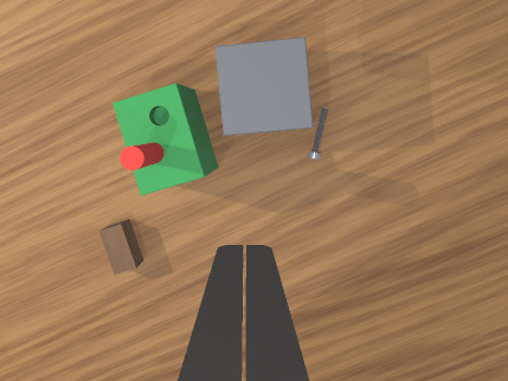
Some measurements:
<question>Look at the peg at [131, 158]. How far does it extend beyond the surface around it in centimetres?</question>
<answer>4.6</answer>
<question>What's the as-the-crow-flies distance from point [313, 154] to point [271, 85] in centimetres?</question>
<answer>7.5</answer>
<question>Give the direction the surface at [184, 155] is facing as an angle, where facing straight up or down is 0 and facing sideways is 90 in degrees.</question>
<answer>0</answer>
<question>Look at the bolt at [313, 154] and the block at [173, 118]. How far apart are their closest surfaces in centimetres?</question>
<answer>6.9</answer>
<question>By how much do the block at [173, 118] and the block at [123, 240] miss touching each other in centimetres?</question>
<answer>4.1</answer>
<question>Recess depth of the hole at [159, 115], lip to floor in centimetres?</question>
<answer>1.0</answer>
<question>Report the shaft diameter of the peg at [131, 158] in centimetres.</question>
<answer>1.4</answer>
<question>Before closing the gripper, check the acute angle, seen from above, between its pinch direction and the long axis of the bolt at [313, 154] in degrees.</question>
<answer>78</answer>
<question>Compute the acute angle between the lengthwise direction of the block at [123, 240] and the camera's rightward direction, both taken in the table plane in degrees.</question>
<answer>71</answer>
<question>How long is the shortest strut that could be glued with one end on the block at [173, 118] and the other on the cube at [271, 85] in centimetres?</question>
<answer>1.8</answer>
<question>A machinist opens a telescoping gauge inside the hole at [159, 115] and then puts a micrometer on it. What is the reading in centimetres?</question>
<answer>1.3</answer>
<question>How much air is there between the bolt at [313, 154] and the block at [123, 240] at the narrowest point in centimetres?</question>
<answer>14.9</answer>
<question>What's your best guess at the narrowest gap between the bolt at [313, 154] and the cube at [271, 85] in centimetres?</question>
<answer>0.5</answer>
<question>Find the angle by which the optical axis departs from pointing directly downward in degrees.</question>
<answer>9</answer>
